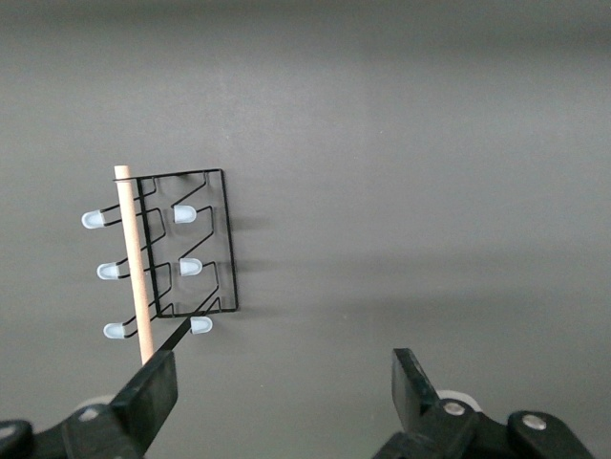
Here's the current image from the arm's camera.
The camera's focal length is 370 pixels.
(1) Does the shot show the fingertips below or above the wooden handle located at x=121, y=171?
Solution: Below
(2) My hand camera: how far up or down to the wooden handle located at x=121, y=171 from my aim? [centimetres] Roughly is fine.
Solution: 11 cm up
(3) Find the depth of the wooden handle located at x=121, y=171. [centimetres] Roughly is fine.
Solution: 39 cm
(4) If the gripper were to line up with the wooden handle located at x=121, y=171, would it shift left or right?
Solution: Left
